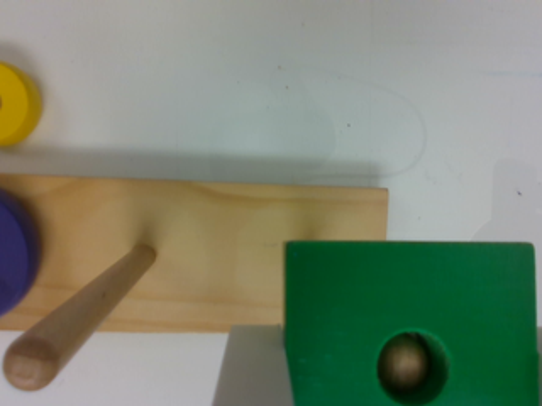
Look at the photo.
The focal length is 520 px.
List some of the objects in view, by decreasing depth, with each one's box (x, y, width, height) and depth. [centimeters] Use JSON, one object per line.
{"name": "wooden peg board", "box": [0, 174, 388, 158], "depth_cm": 29.3}
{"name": "yellow round block", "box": [0, 63, 42, 84], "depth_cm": 28.7}
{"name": "blue round block", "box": [0, 189, 39, 126], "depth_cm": 27.0}

